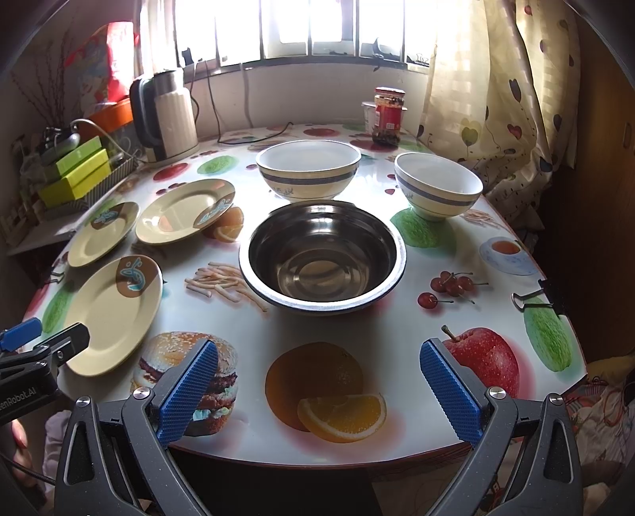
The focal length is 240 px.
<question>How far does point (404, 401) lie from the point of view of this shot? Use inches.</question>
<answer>5.4 in</answer>
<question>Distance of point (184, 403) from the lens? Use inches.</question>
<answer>2.8 in</answer>
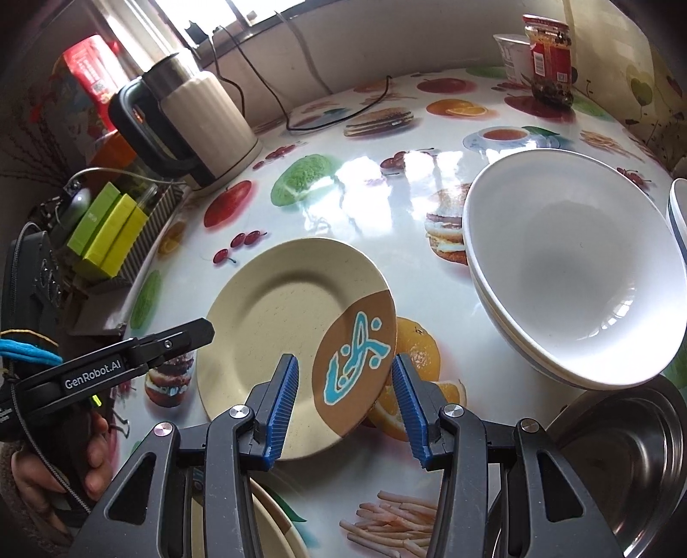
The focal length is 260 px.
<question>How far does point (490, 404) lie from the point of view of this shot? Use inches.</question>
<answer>4.4 in</answer>
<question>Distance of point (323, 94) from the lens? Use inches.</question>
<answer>17.4 in</answer>
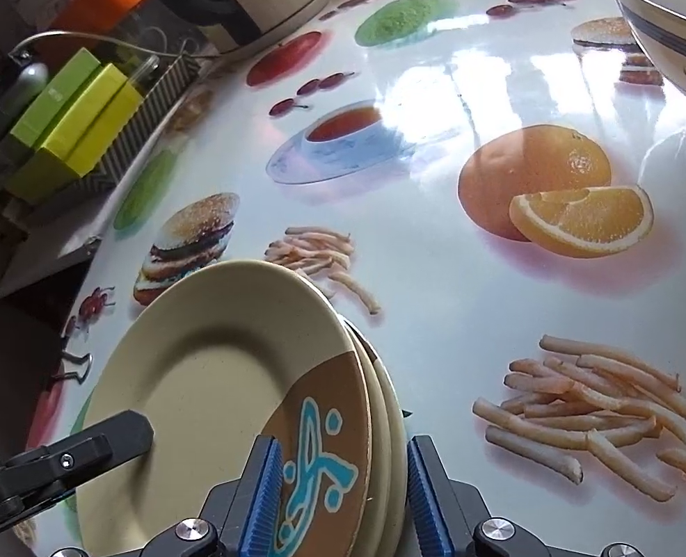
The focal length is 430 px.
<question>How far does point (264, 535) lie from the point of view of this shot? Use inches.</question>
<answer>3.2 in</answer>
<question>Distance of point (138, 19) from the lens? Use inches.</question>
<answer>19.5 in</answer>
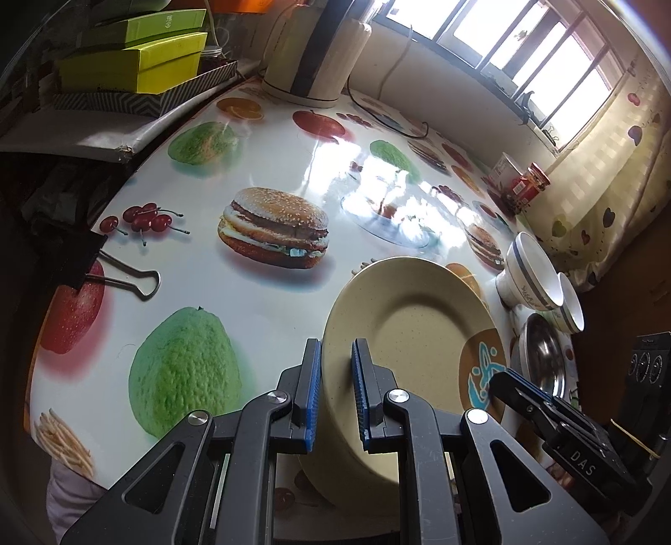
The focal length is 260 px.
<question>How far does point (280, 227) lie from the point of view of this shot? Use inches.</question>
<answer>8.4 in</answer>
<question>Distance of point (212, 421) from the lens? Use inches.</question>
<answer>2.5 in</answer>
